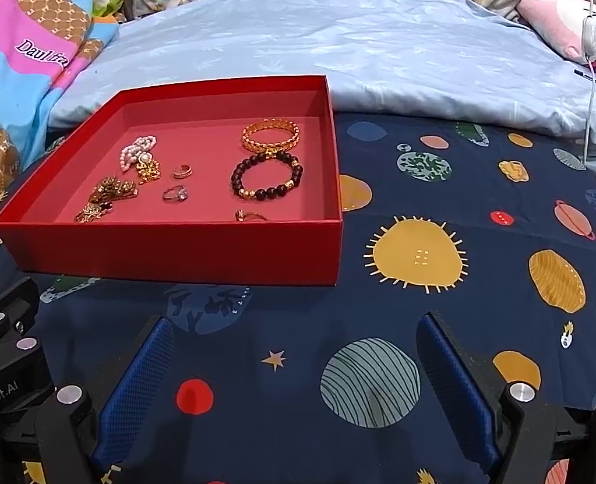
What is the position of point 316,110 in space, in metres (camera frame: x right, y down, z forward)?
(0.020, -0.142, 0.372)

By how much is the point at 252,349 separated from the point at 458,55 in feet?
1.898

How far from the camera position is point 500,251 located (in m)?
0.226

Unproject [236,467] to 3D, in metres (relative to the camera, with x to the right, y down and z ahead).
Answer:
(-0.027, 0.101, 0.137)

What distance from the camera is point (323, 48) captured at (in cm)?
47.7

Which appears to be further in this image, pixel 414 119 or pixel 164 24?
pixel 164 24

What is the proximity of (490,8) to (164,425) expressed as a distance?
1264 millimetres

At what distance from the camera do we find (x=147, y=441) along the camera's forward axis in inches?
5.66

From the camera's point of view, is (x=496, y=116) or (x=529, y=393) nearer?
(x=529, y=393)

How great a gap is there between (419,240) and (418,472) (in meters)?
0.150

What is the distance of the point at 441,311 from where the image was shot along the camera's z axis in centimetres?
19.4

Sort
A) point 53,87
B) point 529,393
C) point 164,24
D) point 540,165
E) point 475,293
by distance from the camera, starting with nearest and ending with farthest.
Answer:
point 529,393
point 475,293
point 540,165
point 53,87
point 164,24

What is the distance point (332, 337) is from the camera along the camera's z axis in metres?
0.185

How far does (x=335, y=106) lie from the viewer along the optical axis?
37.5cm

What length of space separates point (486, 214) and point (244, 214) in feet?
0.613

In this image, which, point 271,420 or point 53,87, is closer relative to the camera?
point 271,420

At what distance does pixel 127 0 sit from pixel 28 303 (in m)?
1.070

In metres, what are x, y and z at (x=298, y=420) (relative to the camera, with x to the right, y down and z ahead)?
(0.000, 0.083, 0.155)

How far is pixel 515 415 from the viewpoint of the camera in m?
0.064

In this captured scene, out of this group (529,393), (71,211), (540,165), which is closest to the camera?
(529,393)

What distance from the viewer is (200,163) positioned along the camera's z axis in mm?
314

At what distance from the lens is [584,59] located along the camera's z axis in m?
0.604

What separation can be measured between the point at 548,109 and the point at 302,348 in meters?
0.420
